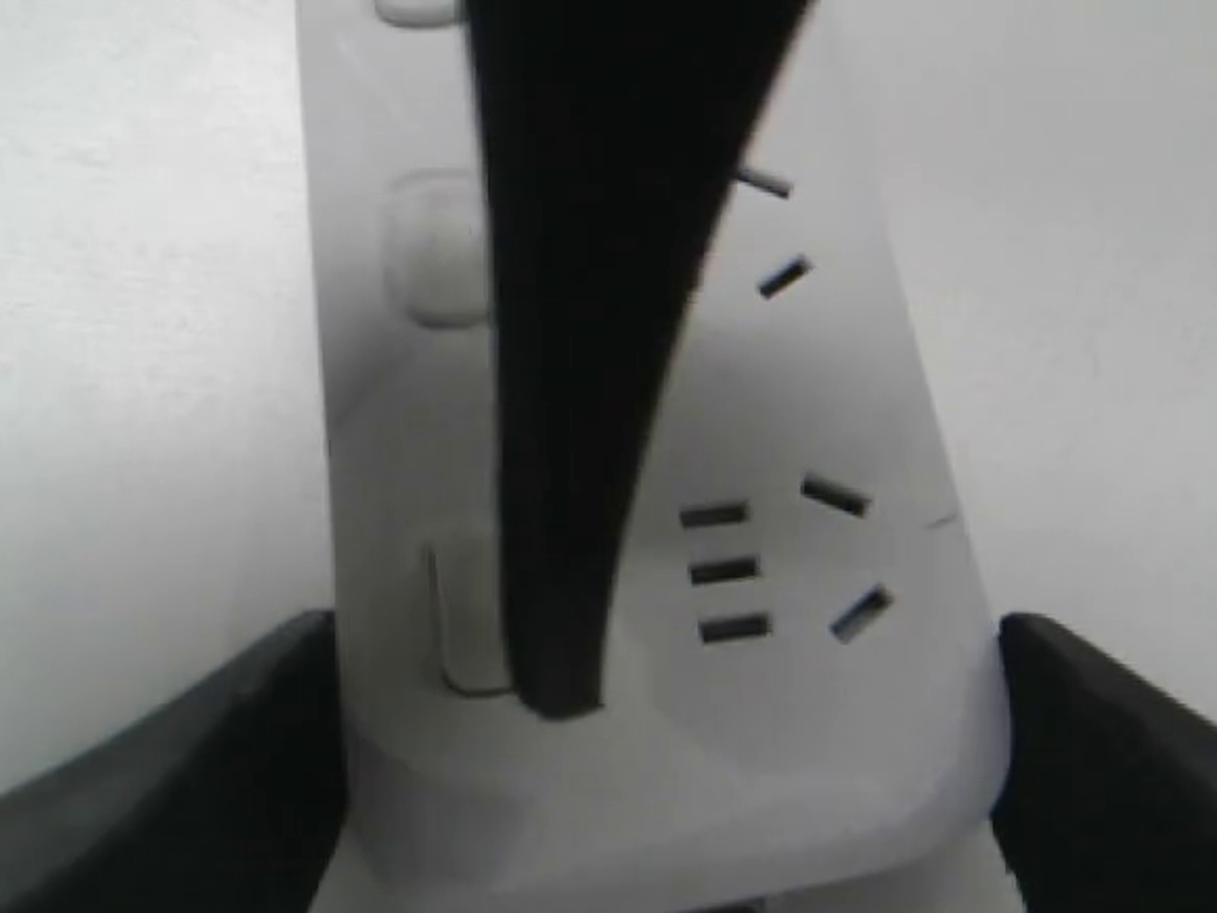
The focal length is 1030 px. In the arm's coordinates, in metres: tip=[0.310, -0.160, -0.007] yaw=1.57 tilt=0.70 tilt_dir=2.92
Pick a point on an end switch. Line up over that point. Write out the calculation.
End switch: pixel (457, 618)
Where the gripper would land: (680, 730)
Gap right in the picture ~ -0.026 m
Gap up in the picture ~ 0.009 m
Picture right, in the arm's axes = (cos(yaw), sin(yaw)) = (cos(1.57), sin(1.57)) = (0.001, 1.000)
Picture up, in the arm's axes = (-sin(yaw), cos(yaw)) = (-1.000, 0.001)
Move = gap right * picture right + gap up * picture up = -0.026 * (0.001, 1.000) + 0.009 * (-1.000, 0.001) = (-0.009, -0.026) m
New position = tip + move = (0.310, -0.160) + (-0.009, -0.026) = (0.301, -0.186) m
Length of the move = sqrt((-0.009)**2 + (-0.026)**2) = 0.028 m
Already lined up (within 0.02 m)? 0.028 >= 0.02, so no
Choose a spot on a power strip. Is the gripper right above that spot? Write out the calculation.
Power strip: pixel (838, 713)
Where the gripper would land: (680, 730)
Gap right in the picture ~ 0.012 m
Gap up in the picture ~ 0.000 m
Picture right, in the arm's axes = (cos(yaw), sin(yaw)) = (cos(1.57), sin(1.57)) = (0.001, 1.000)
Picture up, in the arm's axes = (-sin(yaw), cos(yaw)) = (-1.000, 0.001)
Move = gap right * picture right + gap up * picture up = 0.012 * (0.001, 1.000) + 0.000 * (-1.000, 0.001) = (0.000, 0.012) m
New position = tip + move = (0.310, -0.160) + (0.000, 0.012) = (0.310, -0.148) m
Length of the move = sqrt(0.000**2 + 0.012**2) = 0.012 m
Lined up (within 0.02 m)? 0.012 < 0.02, so yes
